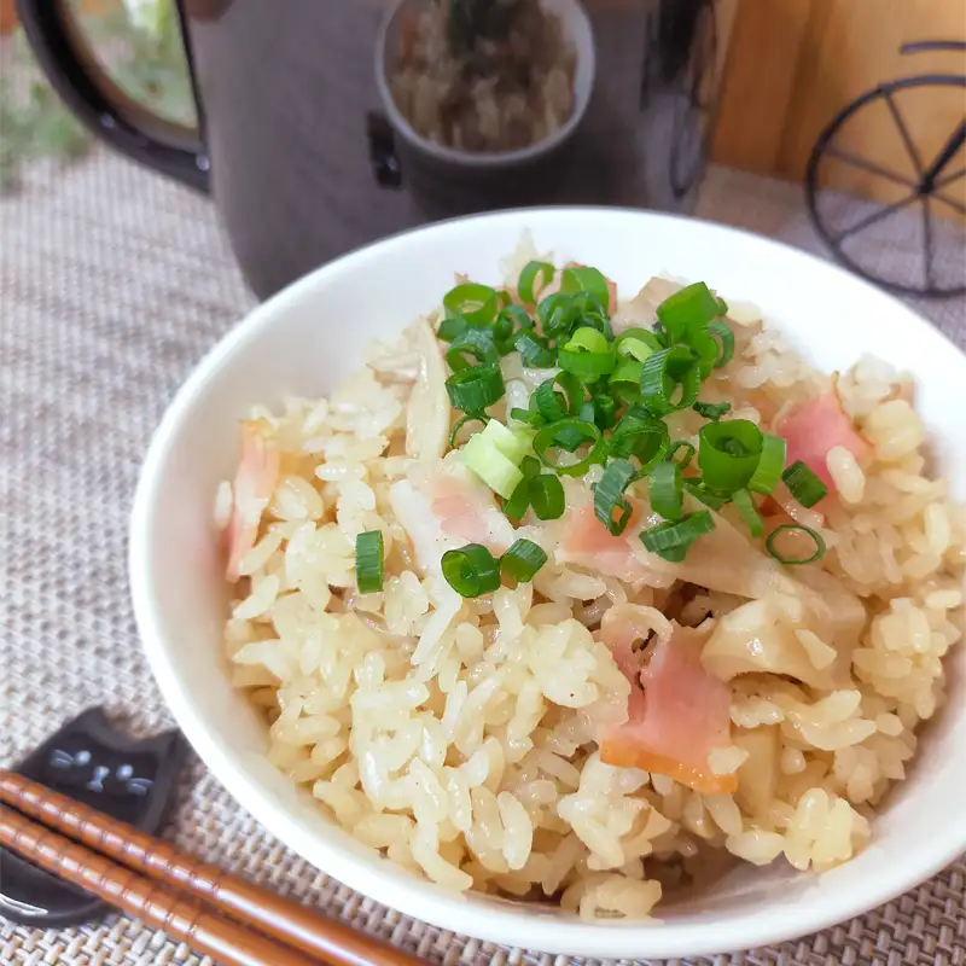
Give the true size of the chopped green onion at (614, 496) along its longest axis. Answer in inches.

0.4 inches end to end.

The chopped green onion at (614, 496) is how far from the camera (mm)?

About 192 millimetres.

